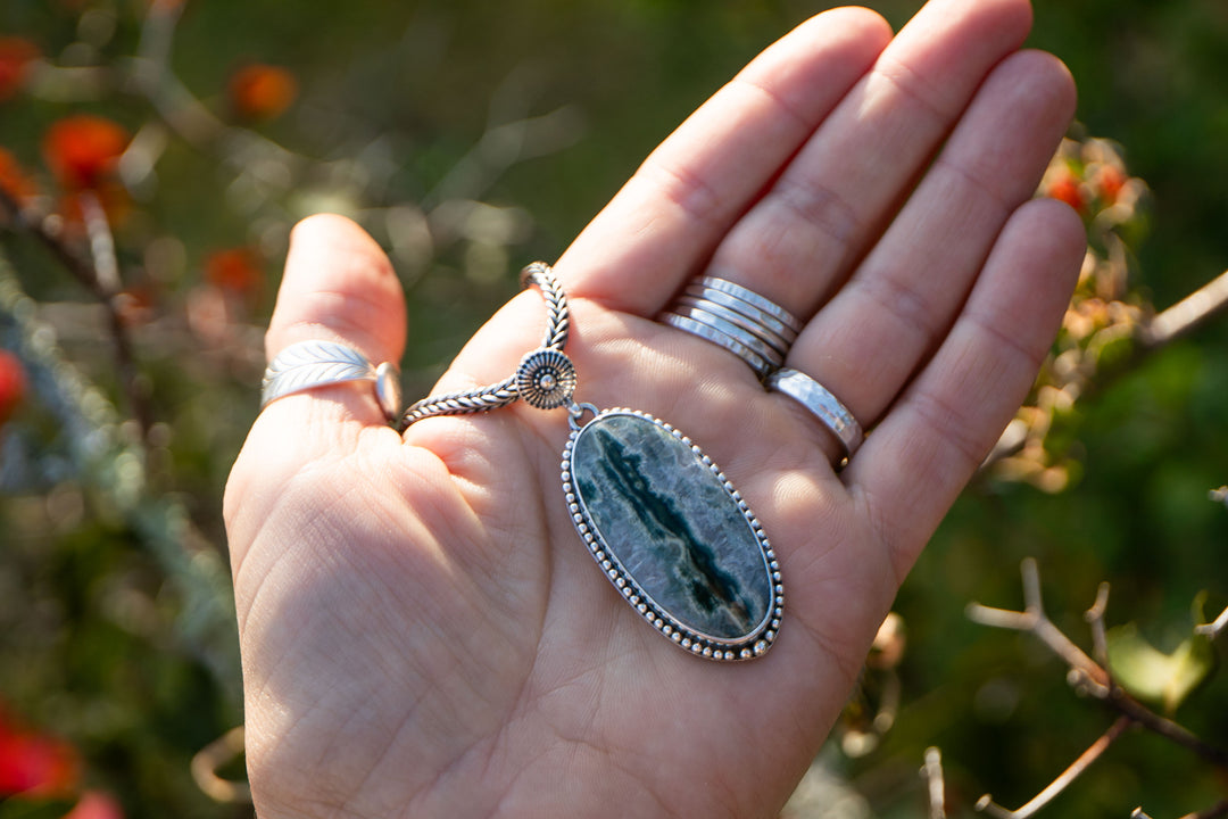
(1) Depth to the silver bezel setting, please.
Options: 1039 mm | 477 mm | 219 mm
Solution: 219 mm
(2) What is the distance between the camera and point (798,597)?
Options: 114 mm | 222 mm
Solution: 222 mm
(3) At what distance from the camera does the wide silver band ring at (328,373) appear?
Options: 107 mm | 224 mm
Solution: 224 mm
(4) What's nearer the camera in this picture, point (1097,1) or point (873,693)?
Options: point (873,693) | point (1097,1)
Solution: point (873,693)
(5) Can you tell if point (520,635) is more than 100 mm away from the camera?
Options: No | Yes
Solution: Yes
(6) Compute the norm of the vector from the wide silver band ring at (328,373) to the silver bezel setting at (638,592).
Options: 60 mm | 39 mm
Solution: 60 mm
